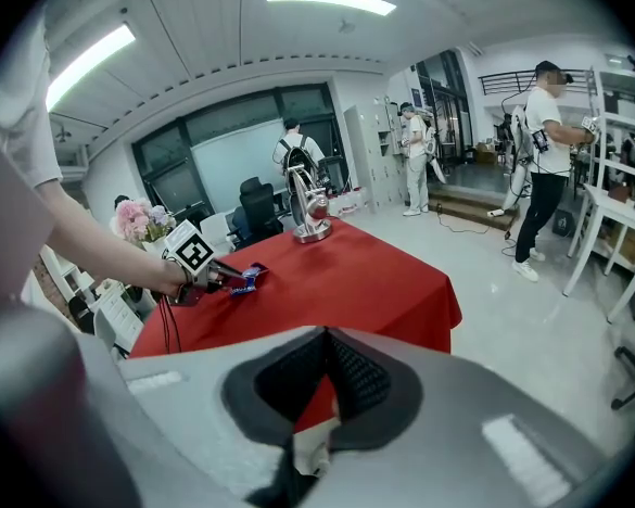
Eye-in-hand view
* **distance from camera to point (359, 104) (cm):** 191.8
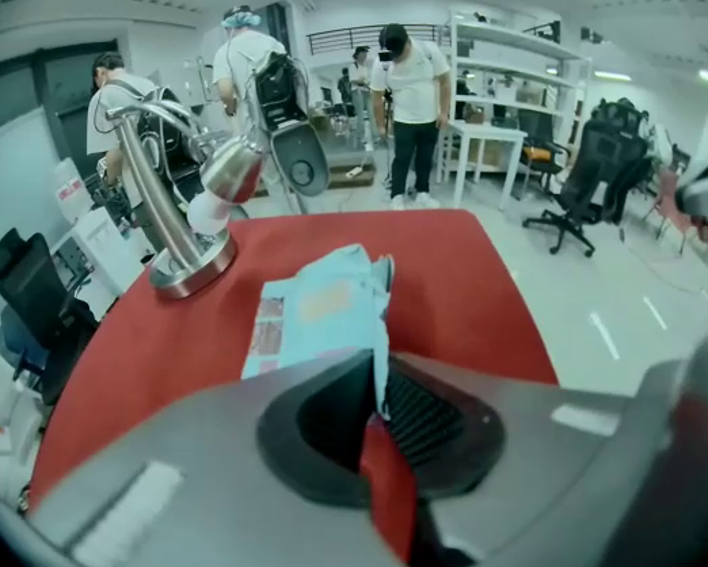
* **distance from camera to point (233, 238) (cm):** 30.9
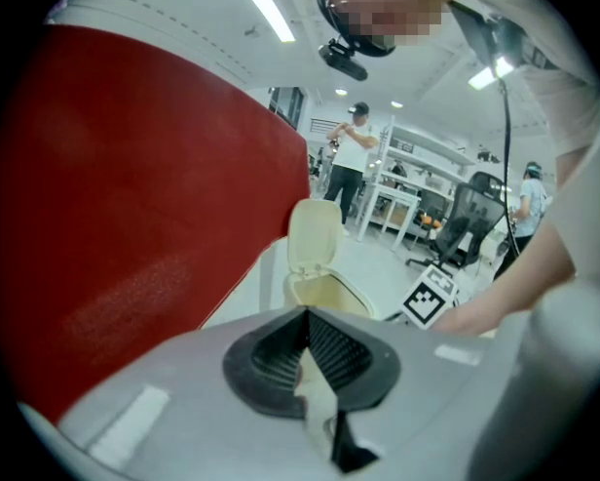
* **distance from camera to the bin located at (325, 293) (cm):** 51.2
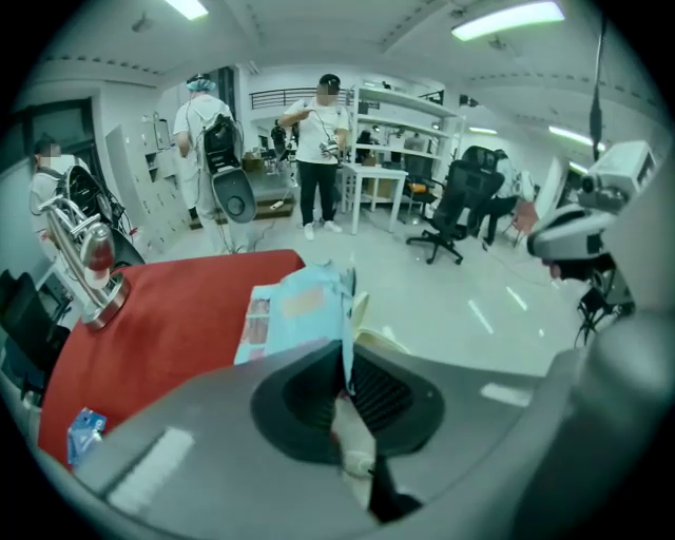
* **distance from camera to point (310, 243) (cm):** 174.6
